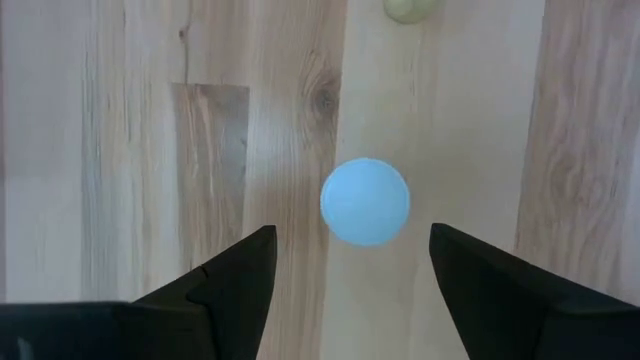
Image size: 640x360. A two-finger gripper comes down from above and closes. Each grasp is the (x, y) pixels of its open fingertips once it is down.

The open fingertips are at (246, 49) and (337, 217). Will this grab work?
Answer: No

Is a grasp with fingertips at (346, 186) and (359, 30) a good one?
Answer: No

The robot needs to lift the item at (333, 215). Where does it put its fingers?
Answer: [[301, 210], [423, 172]]

